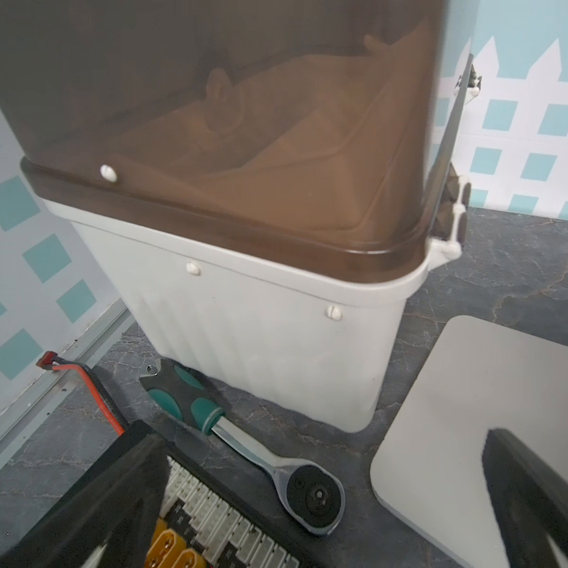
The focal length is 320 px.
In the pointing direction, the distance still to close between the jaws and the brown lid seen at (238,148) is three centimetres.
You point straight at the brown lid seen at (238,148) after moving two centimetres left and eight centimetres up.
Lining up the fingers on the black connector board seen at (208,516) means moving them six centimetres left and eight centimetres down.
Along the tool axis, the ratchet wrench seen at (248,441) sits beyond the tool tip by six centimetres.
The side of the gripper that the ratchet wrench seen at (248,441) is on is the left.
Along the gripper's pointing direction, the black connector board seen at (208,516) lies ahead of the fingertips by three centimetres.
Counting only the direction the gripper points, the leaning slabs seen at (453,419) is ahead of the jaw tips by eight centimetres.
